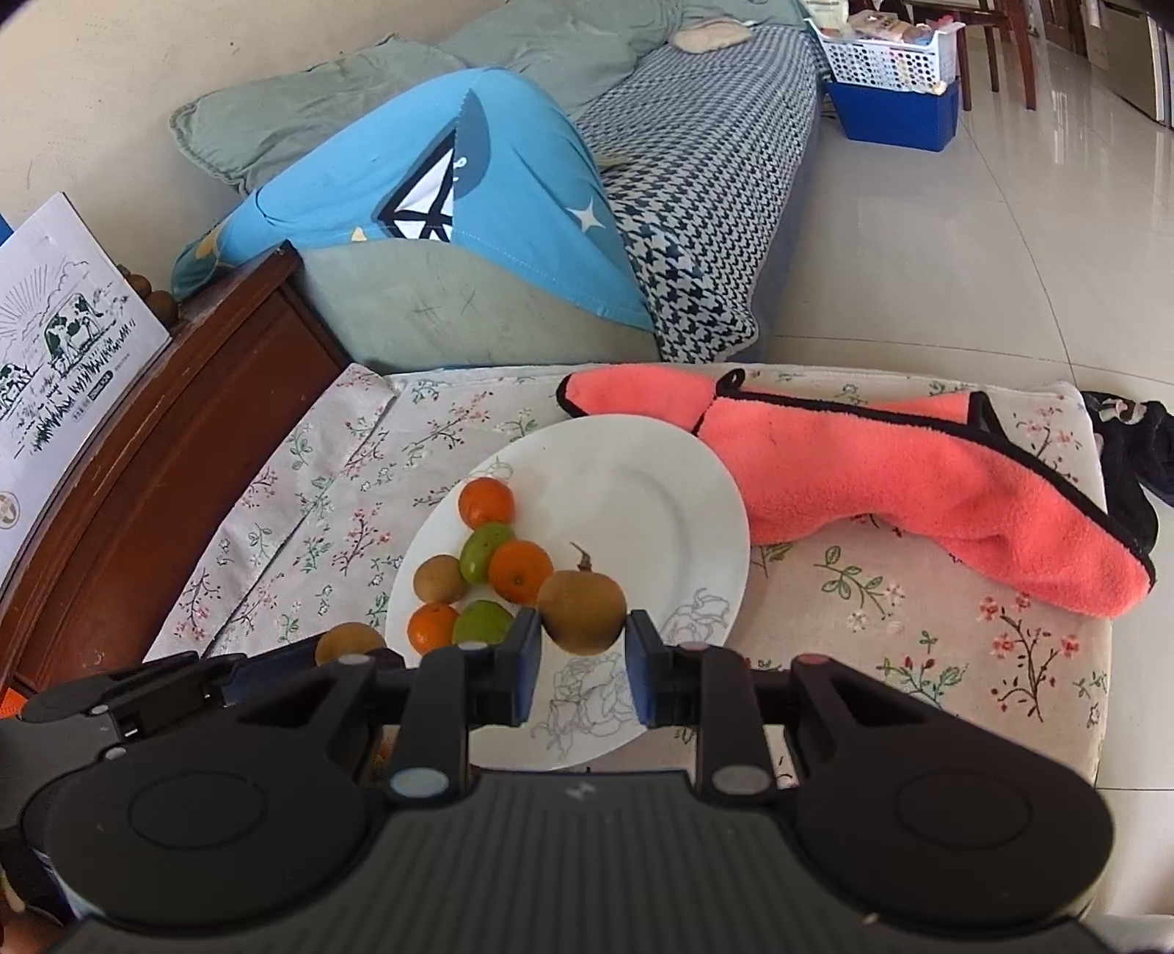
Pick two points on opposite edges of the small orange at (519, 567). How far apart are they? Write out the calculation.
True size ≈ 3.1 cm
Edge pixels: (503, 596), (534, 543)
Apparent size = √((534 − 503)² + (596 − 543)²) = 61 px
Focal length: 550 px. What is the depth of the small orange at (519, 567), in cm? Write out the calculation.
Distance from the camera = focal length × true size ÷ apparent size = 550 × 3.1 ÷ 61 = 28.0 cm
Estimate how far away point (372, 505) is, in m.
0.40
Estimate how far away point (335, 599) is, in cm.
34.6
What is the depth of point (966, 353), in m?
0.67
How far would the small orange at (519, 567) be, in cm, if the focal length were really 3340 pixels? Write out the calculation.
Distance from the camera = focal length × true size ÷ apparent size = 3340 × 3.1 ÷ 61 = 169.7 cm
